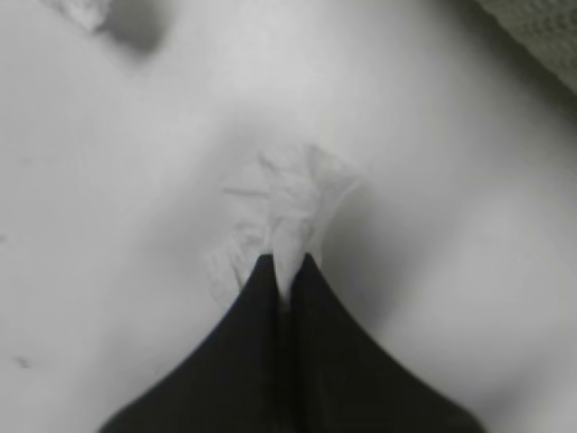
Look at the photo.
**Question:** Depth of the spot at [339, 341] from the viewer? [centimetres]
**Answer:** 7.8 cm.

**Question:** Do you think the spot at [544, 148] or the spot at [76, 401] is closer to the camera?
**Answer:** The spot at [544, 148].

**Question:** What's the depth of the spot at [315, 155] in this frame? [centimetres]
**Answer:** 13.2 cm.

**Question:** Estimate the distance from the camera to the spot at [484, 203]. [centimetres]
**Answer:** 13.2 cm.

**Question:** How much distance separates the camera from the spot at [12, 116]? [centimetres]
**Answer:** 13.5 cm.

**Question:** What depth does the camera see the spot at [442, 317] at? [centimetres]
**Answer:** 13.8 cm.

